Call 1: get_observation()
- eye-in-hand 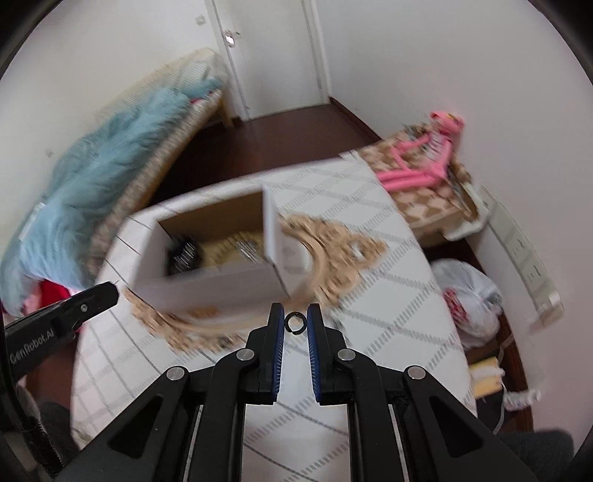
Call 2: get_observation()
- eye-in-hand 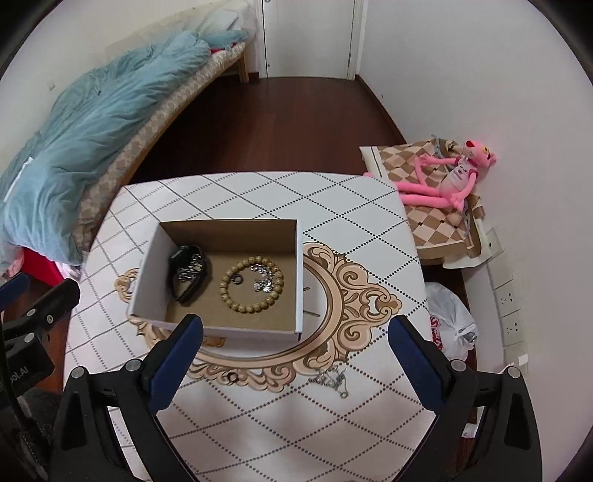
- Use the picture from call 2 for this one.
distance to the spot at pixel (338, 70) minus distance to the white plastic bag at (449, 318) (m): 1.164
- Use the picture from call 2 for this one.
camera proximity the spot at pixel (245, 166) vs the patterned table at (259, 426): patterned table at (259, 426)
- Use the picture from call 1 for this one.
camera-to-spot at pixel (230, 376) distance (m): 0.062
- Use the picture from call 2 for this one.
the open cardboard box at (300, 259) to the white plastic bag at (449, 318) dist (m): 0.570
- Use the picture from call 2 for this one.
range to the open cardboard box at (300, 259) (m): 0.221
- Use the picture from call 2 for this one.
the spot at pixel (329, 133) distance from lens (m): 1.216
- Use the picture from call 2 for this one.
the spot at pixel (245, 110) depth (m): 1.386
